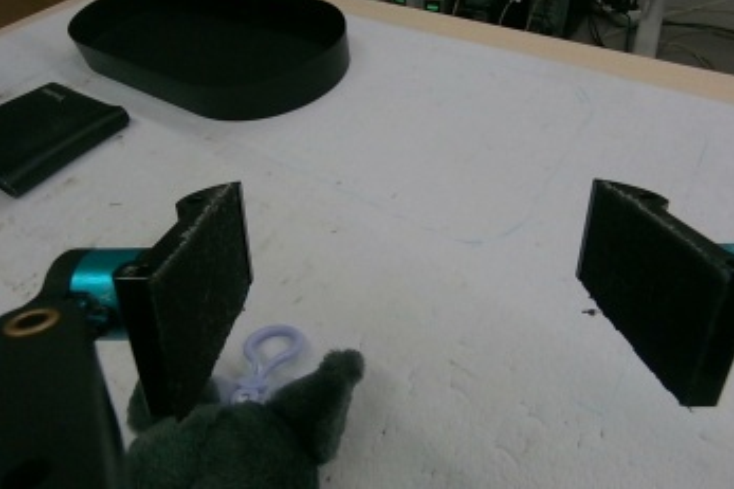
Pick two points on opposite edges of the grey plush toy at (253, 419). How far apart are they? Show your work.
Real span ≈ 7.8 cm
Opposite edges: (130, 419), (345, 419)
Span in pixels = 345 - 130 = 215 px
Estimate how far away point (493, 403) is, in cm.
19.1
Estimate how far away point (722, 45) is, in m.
1.510
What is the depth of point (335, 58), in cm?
35.5
